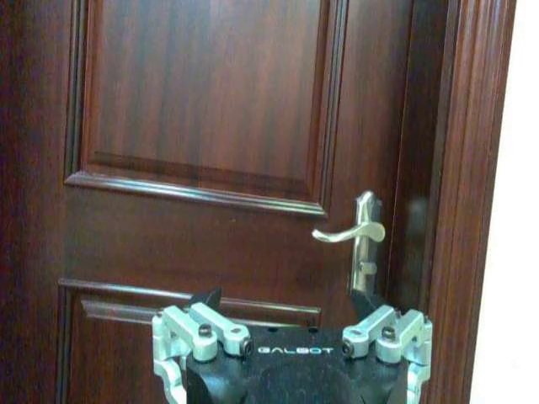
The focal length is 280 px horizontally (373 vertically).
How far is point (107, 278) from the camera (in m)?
0.463
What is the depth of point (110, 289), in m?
0.464
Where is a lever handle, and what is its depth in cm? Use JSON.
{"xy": [373, 231], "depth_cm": 44.6}
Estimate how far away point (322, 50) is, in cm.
46.8
